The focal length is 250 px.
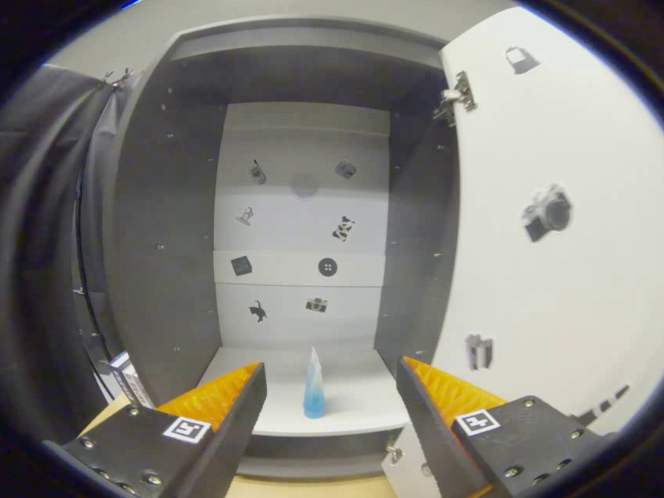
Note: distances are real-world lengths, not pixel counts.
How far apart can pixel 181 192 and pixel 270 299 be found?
29.5 centimetres

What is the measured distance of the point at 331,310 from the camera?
0.52 m

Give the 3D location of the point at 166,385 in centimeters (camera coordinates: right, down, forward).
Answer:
(-21.4, 19.6, 23.0)

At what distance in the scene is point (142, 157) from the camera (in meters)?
0.21

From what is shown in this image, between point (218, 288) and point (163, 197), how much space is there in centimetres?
26.7

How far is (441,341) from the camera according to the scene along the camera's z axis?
271mm

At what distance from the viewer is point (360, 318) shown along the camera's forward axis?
0.53 m

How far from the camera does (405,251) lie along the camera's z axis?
0.41 meters

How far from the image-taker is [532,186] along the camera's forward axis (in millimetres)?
147

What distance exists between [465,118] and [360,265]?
374 mm

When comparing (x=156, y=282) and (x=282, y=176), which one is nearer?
(x=156, y=282)

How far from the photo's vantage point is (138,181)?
0.685ft

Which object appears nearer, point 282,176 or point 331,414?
point 331,414

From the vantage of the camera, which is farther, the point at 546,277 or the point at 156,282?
the point at 156,282

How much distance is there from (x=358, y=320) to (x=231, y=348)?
0.29 meters

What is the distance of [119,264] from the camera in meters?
0.18

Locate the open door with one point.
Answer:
(567,287)

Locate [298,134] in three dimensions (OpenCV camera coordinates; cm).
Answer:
(-6.8, -27.5, 47.8)

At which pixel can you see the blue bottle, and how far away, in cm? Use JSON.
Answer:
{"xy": [314, 387], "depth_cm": 29.2}
